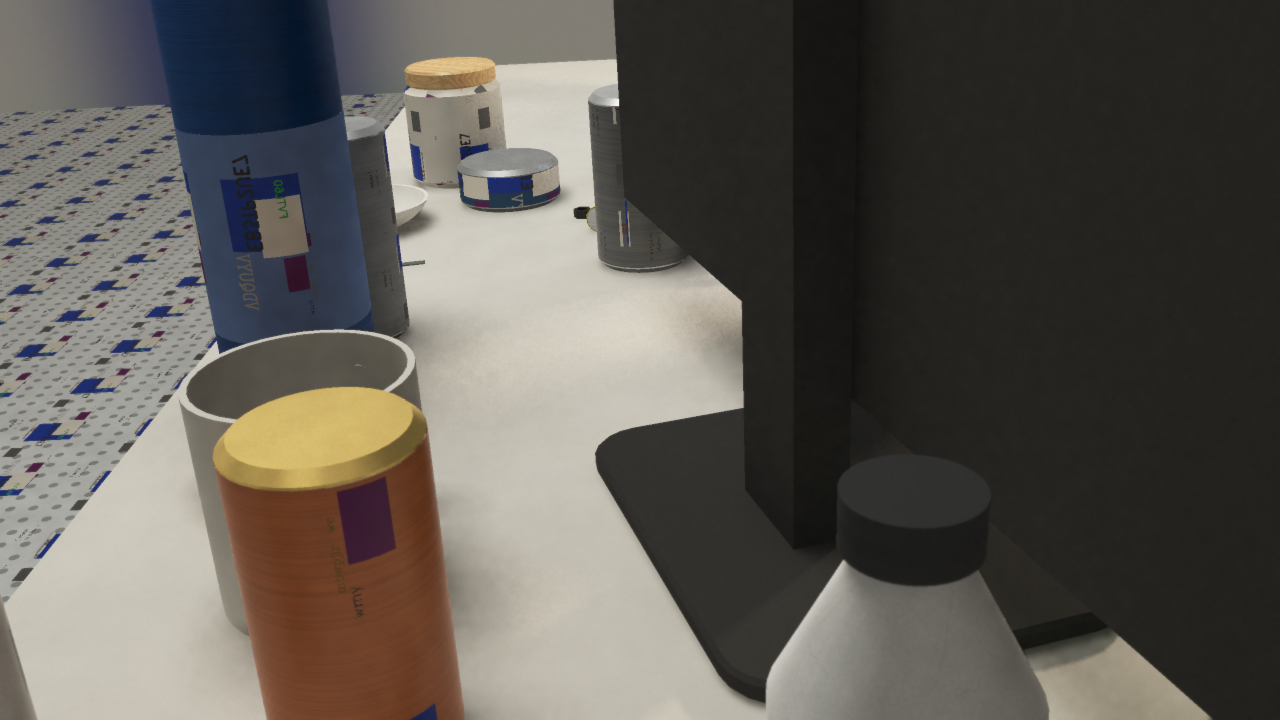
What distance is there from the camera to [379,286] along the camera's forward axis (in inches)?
30.10

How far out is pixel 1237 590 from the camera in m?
0.304

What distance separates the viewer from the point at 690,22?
0.620 meters

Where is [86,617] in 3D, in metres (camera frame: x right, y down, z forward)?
(-0.229, 0.106, 0.520)

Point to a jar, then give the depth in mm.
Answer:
(451,115), 1082 mm

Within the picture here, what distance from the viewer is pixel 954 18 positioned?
38.6 cm

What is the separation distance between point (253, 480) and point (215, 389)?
0.161 meters

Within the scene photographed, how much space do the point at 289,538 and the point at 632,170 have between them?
439mm

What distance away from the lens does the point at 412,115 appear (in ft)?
3.598

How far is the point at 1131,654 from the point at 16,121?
5314mm

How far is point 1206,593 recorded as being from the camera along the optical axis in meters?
0.316

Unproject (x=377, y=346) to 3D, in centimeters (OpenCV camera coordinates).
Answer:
(-11.1, -0.6, 53.1)

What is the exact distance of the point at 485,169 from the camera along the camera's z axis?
3.375 feet

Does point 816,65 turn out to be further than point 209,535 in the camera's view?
No

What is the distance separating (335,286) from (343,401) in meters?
0.290

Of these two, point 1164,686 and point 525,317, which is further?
point 525,317

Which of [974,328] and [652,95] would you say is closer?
[974,328]

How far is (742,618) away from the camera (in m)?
0.479
